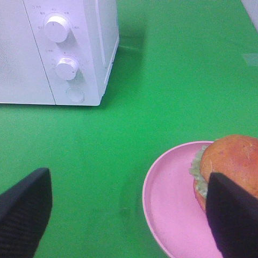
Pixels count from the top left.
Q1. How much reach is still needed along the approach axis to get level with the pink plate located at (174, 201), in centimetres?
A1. 22.2 centimetres.

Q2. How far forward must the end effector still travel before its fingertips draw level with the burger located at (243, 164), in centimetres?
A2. 16.7 centimetres.

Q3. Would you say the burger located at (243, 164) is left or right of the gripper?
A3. Right.

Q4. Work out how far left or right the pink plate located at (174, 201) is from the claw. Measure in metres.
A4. Right: 0.067 metres.

